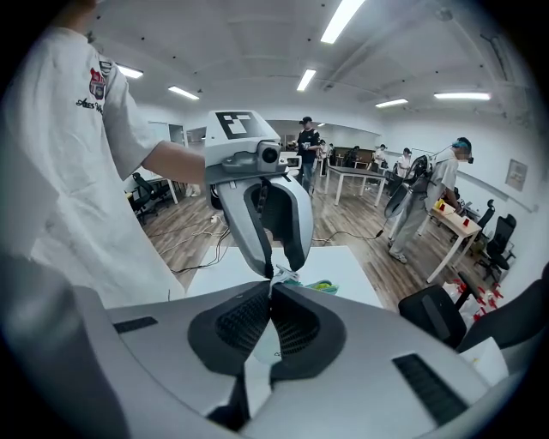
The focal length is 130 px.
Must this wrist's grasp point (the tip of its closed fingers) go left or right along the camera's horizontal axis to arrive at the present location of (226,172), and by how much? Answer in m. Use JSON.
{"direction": "left", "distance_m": 0.043}

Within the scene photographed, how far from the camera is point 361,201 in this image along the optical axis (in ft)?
9.61

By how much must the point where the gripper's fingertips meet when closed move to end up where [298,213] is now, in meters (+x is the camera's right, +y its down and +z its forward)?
(0.034, -0.057, 0.023)

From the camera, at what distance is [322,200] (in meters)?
3.03

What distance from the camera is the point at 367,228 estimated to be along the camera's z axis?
1.95m

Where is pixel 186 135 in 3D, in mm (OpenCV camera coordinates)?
(-3542, -3466, 4280)

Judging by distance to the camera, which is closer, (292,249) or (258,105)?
(292,249)

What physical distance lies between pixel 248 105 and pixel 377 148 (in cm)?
573.3

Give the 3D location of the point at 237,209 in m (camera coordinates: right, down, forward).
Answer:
(-0.032, -0.008, 0.117)

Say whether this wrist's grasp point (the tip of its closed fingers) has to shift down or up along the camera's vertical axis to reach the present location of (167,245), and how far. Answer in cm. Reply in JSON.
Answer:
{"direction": "down", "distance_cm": 38.2}

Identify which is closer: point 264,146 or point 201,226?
point 264,146

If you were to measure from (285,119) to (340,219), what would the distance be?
4.25 metres

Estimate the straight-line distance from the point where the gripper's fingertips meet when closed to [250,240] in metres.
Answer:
0.04

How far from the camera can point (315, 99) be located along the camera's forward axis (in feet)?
11.85

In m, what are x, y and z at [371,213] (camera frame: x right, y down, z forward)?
(2.188, -0.114, 2.433)

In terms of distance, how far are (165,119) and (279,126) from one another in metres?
4.29

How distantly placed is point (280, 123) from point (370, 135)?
4.03 m

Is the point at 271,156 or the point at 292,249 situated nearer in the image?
the point at 292,249

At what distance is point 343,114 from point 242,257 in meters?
6.04

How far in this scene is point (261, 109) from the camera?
3.92 meters

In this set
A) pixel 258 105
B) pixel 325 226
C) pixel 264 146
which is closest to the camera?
pixel 264 146

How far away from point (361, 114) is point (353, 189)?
3308 millimetres

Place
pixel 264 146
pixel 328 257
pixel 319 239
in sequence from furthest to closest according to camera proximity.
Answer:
pixel 319 239 → pixel 328 257 → pixel 264 146

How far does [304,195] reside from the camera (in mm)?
151

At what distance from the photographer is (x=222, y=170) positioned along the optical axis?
0.14 metres

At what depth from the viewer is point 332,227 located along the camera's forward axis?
202.9 cm

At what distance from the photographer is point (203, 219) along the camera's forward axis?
2383 mm
